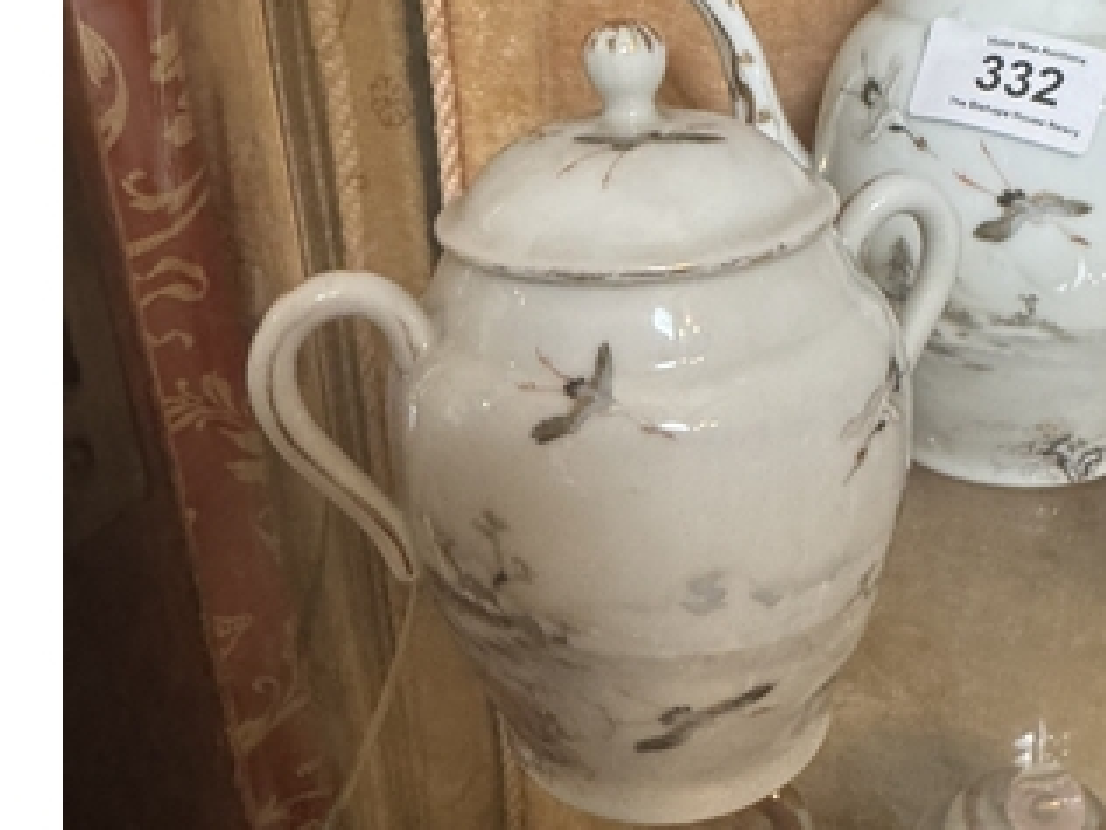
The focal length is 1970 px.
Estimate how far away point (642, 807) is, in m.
0.376
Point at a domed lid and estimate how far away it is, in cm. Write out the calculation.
Location: (635, 187)
Edges: (442, 211), (824, 180)
Span in the image = √((824 − 442)² + (211 − 180)²) = 383 px
True span ≈ 6.5 cm
Distance from the camera = focal length × true span ÷ span in the image = 1970 × 6.5 ÷ 383 = 33.4 cm
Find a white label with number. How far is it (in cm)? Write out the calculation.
Location: (1013, 85)
Edges: (918, 71), (1100, 99)
Span in the image = √((1100 − 918)² + (99 − 71)²) = 184 px
True span ≈ 3.7 cm
Distance from the camera = focal length × true span ÷ span in the image = 1970 × 3.7 ÷ 184 = 39.6 cm
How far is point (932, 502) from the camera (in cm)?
45.2
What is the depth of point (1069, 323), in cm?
40.8
